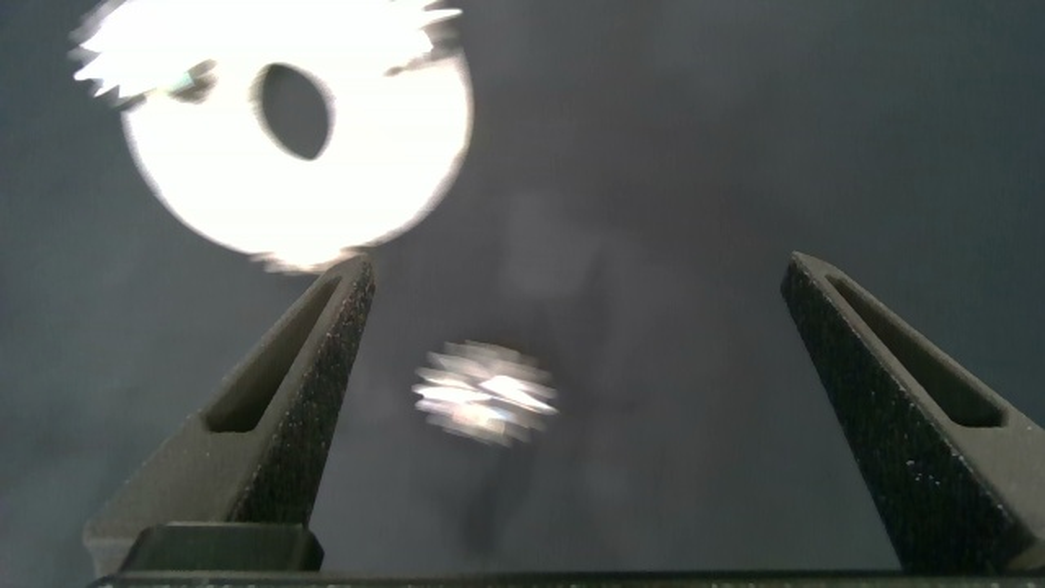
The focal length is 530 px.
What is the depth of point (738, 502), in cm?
31.4
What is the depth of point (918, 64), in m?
0.264
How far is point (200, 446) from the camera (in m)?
0.073
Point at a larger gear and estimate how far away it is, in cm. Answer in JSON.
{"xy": [392, 155], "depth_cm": 24.6}
